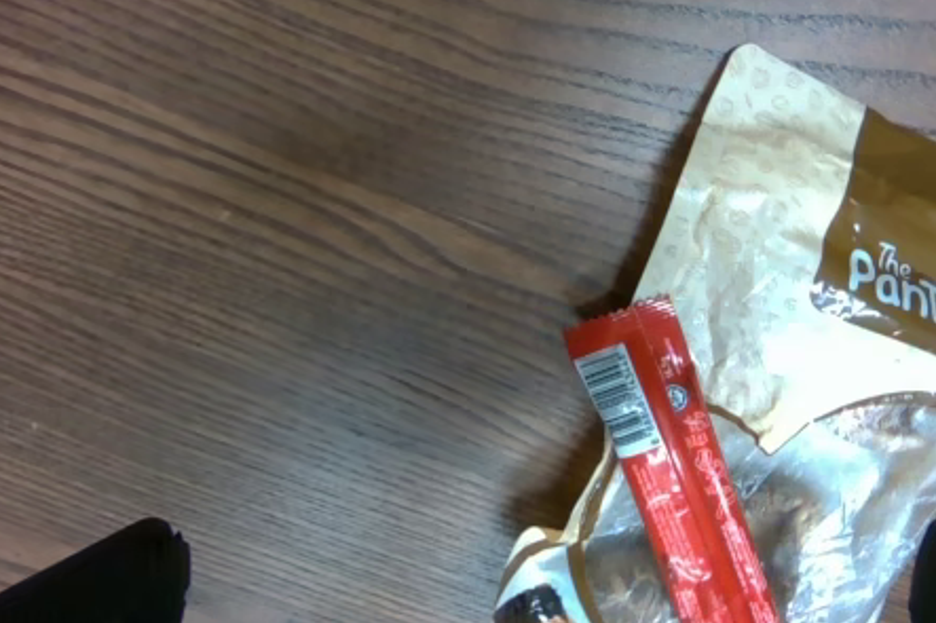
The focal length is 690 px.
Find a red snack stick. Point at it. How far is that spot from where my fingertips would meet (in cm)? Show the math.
Where the fingertips would meet: pixel (529, 559), depth ≈ 9.5 cm
Red snack stick: pixel (626, 347), depth ≈ 20.1 cm
Ahead = object depth - fingertip depth = 20.1 - 9.5 = 10.6 cm
Right of the fingertips ≈ 2.7 cm
Down from the fingertips ≈ -2.5 cm
Total distance = √(ahead² + right² + down²) = √(10.6² + 2.7² + (-2.5)²) = 11.2 cm
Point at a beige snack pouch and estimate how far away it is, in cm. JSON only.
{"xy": [907, 296], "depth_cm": 19.3}
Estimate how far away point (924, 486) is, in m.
0.207
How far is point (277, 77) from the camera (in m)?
0.198
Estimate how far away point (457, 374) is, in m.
0.225
